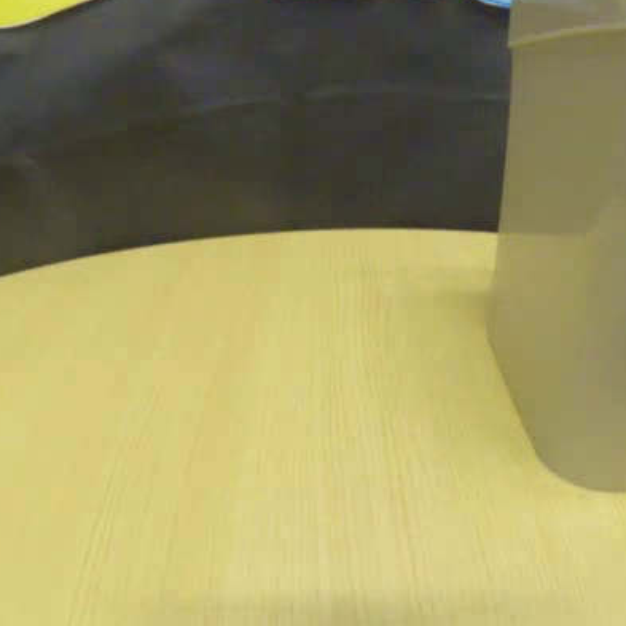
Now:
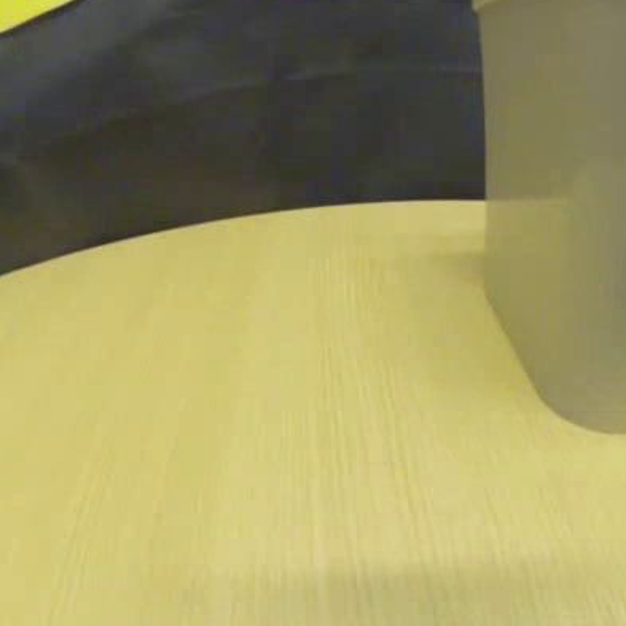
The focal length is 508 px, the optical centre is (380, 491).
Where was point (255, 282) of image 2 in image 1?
[263, 307]
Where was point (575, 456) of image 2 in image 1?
[564, 507]
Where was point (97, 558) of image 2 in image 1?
[104, 583]
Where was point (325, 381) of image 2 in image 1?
[330, 418]
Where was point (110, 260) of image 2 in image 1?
[117, 269]
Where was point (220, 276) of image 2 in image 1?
[228, 297]
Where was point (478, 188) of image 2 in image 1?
[491, 223]
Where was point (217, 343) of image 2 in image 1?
[224, 369]
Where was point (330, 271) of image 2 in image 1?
[337, 300]
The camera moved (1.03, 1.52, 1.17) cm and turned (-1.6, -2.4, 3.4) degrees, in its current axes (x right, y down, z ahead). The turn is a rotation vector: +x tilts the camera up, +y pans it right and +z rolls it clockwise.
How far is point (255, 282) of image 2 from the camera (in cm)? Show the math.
Match in image 1: (263, 307)
Lens distortion: too large to triangulate
Estimated depth ≈ 36.5 cm
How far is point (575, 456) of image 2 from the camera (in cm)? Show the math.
Match in image 1: (564, 507)
Lens distortion: too large to triangulate
Estimated depth ≈ 22.4 cm
